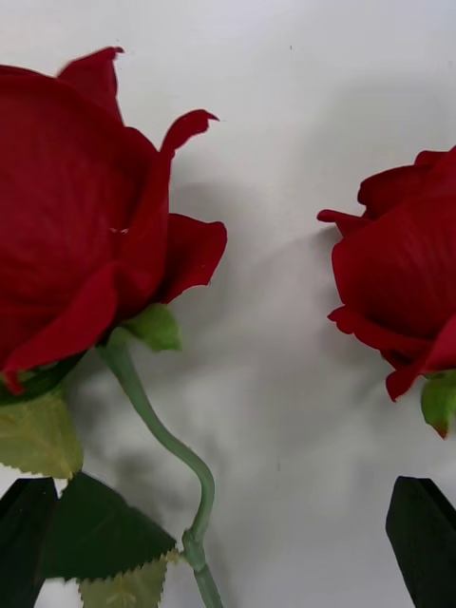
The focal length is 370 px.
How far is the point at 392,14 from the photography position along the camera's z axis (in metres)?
0.147

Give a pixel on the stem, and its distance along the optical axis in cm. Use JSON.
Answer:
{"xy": [157, 433], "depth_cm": 13.6}

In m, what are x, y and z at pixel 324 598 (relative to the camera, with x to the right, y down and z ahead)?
(0.041, 0.122, 0.153)

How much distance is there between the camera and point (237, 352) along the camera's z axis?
14.3cm

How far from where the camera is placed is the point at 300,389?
14.7cm

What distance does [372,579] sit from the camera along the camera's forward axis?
0.511 ft

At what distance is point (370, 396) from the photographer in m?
0.152

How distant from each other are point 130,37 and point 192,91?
0.028 meters

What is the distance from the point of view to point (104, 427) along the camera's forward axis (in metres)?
0.136

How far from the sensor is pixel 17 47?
0.126 meters

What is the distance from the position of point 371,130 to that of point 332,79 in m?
0.025

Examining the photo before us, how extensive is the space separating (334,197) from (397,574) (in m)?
0.161

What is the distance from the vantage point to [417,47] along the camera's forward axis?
149 mm

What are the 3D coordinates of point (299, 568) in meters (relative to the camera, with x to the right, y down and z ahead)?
(0.030, 0.108, 0.150)

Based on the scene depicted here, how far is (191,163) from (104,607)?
0.529 ft
